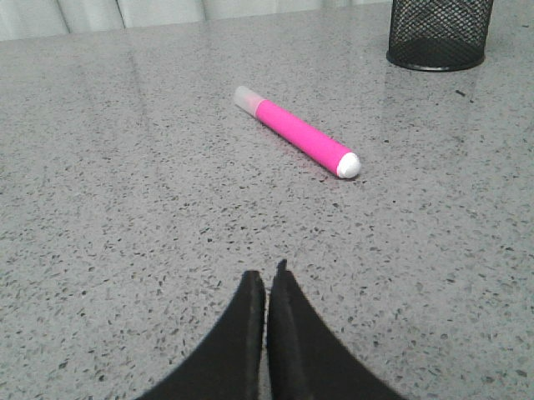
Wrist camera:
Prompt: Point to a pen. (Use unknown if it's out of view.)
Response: (296, 134)

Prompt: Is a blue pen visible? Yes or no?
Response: no

